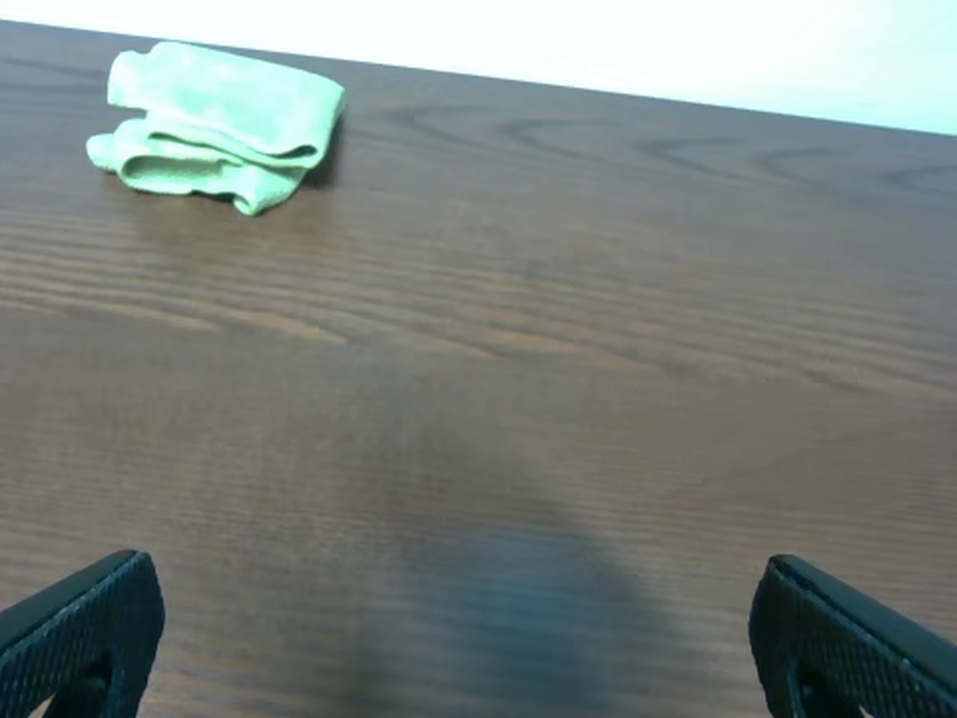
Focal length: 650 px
the cloth at (232,132) left-right offset relative to the gripper ... 5.0 inches left
up-down alignment to the cloth at (232,132), tool frame ... 1.0 inches up
forward reach from the gripper tips to the cloth at (232,132) ... 12.7 inches
